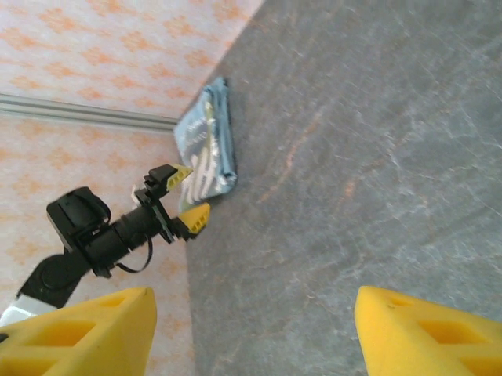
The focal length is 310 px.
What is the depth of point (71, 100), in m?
0.74
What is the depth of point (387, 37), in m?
0.30
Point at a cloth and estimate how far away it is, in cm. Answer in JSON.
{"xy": [202, 136], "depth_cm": 62.8}
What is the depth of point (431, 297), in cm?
26.0
